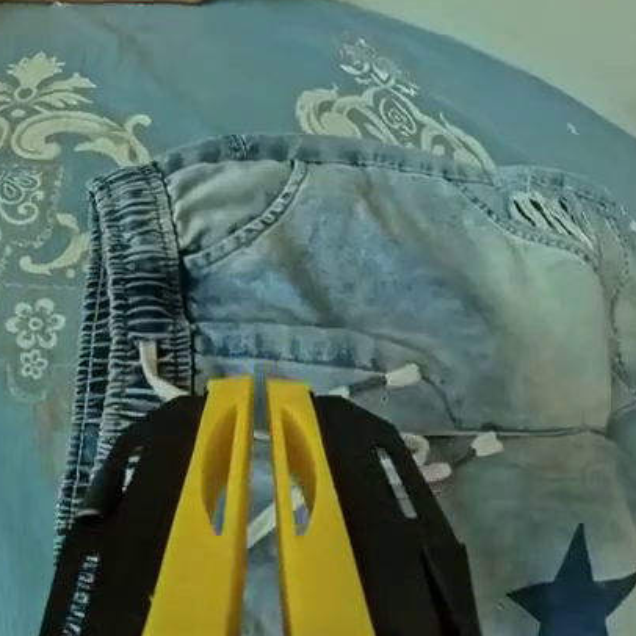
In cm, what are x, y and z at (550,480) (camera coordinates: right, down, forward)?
(18.7, 11.8, 30.7)

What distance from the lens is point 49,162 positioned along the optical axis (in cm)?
34.2

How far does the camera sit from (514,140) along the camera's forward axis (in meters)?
0.624

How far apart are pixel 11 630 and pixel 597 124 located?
122.3cm

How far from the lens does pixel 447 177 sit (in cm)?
45.8

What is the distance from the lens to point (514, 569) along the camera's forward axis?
0.899 ft

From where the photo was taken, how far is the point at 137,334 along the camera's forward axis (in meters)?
0.260

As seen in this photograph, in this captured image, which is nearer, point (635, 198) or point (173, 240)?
point (173, 240)

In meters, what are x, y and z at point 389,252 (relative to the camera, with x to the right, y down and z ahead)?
(0.058, -0.054, 0.363)

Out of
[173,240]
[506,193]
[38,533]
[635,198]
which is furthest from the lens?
[635,198]

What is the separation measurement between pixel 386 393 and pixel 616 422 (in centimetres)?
32.4

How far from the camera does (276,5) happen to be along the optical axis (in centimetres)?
60.4

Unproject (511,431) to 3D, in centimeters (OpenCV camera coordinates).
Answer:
(15.6, 8.4, 32.8)

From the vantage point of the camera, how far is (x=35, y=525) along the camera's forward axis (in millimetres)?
208

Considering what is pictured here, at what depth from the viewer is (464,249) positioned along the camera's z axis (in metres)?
0.407

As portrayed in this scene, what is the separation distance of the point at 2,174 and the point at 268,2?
502mm

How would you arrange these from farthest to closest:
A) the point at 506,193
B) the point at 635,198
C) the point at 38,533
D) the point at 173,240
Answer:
the point at 635,198
the point at 506,193
the point at 173,240
the point at 38,533

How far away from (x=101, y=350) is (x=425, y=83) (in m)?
0.588

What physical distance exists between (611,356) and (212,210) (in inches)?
18.90

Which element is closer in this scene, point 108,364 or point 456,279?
point 108,364

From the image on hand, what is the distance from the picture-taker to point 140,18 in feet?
1.617

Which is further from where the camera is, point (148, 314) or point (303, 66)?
point (303, 66)

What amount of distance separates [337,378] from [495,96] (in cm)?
63.8
